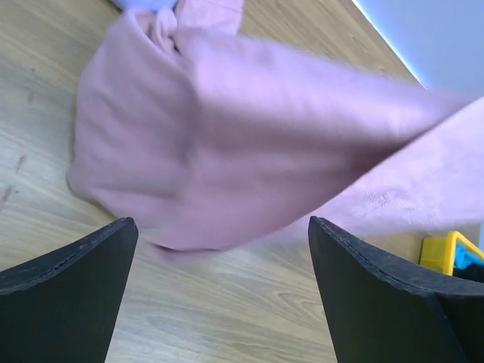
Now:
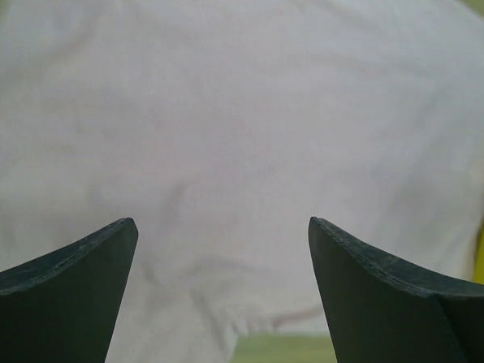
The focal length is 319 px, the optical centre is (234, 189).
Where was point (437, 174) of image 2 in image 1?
[398, 240]
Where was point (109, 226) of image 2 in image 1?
on the gripper
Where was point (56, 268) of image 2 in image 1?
on the gripper
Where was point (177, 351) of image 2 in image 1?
[200, 329]
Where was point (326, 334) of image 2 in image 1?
[308, 350]
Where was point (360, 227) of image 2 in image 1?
hidden
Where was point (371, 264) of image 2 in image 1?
on the gripper
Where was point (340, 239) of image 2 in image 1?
on the gripper
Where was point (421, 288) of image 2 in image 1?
on the gripper
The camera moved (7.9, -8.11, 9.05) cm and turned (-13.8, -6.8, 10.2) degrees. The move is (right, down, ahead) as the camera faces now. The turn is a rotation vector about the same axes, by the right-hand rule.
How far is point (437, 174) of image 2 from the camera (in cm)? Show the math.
In image 1: (398, 240)
Lens distortion: small
With the camera's turn undone = (398, 240) rotated by (13.8, 6.8, -10.2) degrees = (450, 128)
Disparity in y = 128 − 174 = -46 px
Pixels from centre = 128 − 189 = -61 px
Depth = (focal length × move down − pixels from centre × move ahead) / disparity = (319 × (-8.11) − (-61) × 9.05) / (-46) = (-2587.09 − (-552.05)) / (-46) = -2035.04 / (-46) = 44.2 cm
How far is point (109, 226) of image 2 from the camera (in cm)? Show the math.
In image 1: it moves with the camera, so can't triangulate
Estimated depth ≈ 13.0 cm
